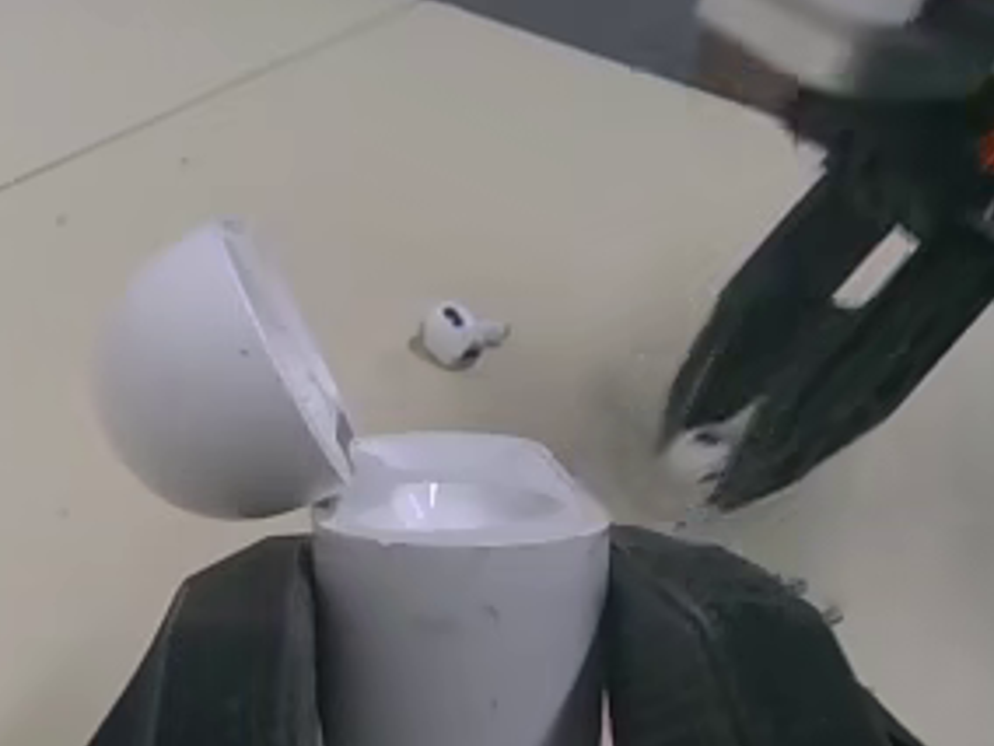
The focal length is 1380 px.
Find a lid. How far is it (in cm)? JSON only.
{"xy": [215, 387], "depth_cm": 9.1}
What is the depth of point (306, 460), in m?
0.092
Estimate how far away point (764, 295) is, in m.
0.280
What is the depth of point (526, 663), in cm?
8.6
